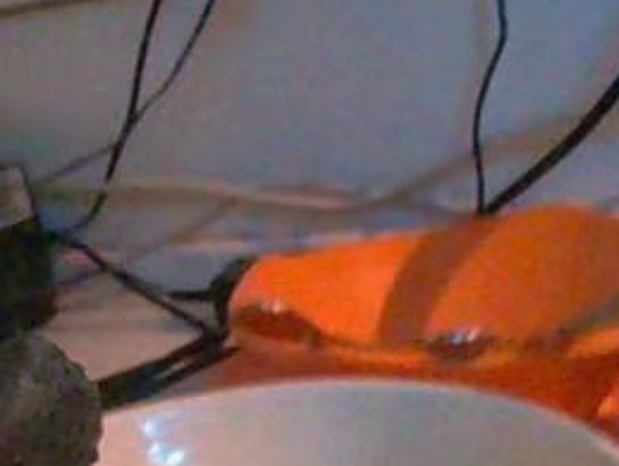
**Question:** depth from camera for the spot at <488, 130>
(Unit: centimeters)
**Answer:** 53

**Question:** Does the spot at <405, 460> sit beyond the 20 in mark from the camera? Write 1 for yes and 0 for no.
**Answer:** 0

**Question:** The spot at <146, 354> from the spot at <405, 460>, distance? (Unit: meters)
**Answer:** 0.32

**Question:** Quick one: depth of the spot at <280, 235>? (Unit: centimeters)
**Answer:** 59

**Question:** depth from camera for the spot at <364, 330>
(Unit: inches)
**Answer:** 17

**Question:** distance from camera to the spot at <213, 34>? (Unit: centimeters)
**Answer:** 58

